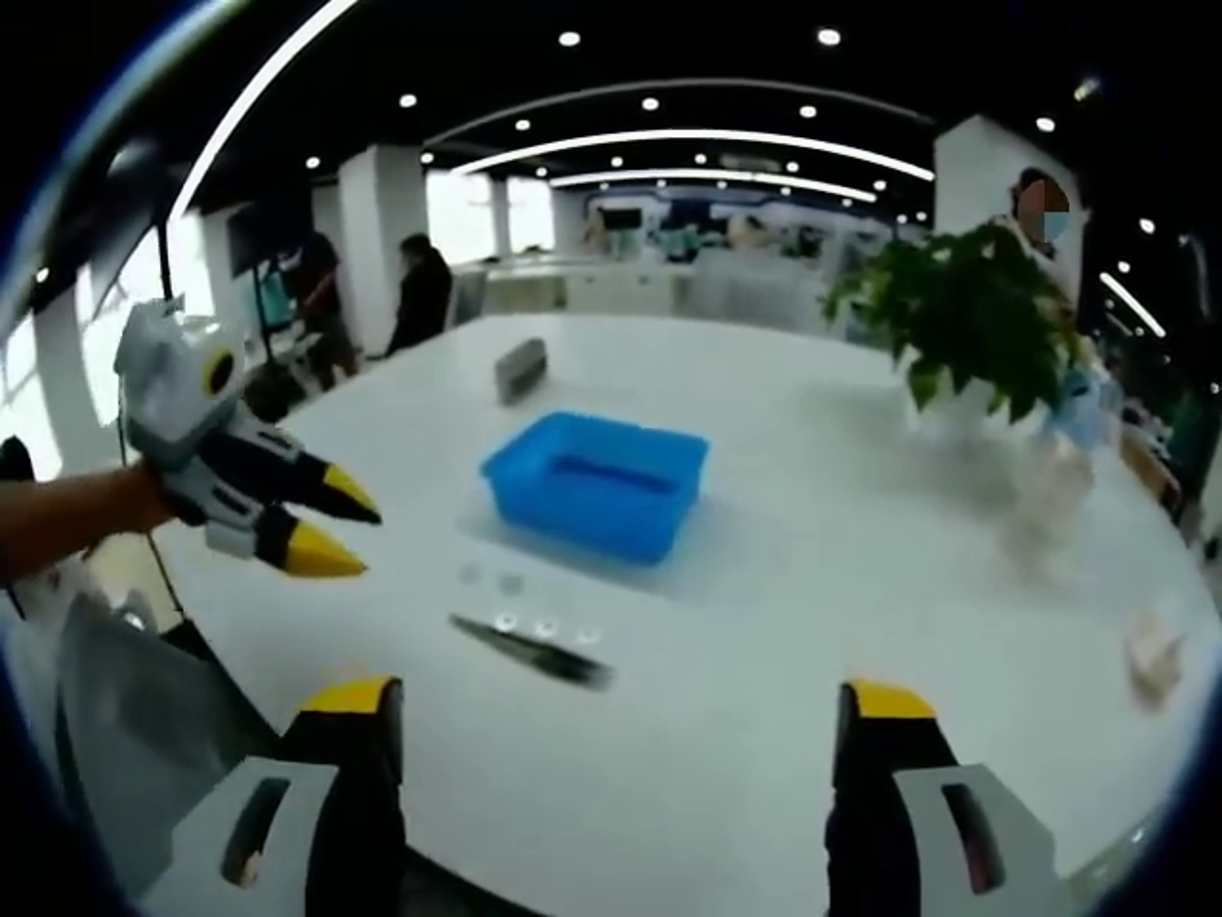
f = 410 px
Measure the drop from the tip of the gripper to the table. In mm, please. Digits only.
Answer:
108
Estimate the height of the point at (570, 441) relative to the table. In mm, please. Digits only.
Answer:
27
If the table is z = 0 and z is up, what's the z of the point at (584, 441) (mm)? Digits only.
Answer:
30
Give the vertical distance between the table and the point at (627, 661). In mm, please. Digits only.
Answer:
0
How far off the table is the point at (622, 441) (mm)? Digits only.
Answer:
38
